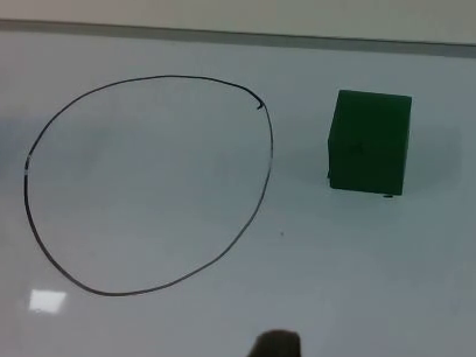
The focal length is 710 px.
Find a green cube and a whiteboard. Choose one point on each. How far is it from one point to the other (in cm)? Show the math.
Green cube: at (370, 132), depth ~ 44.9 cm
Whiteboard: at (147, 174), depth ~ 50.5 cm
Offset across the image ~ 15.7 cm
Depth offset = 50.5 - 44.9 = 5.6 cm
Total distance = sqrt(offset across the image**2 + depth offset**2) = sqrt(15.7**2 + 5.6**2) = 16.7 cm
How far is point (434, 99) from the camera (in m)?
0.54
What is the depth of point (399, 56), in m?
0.58
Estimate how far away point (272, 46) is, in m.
0.59
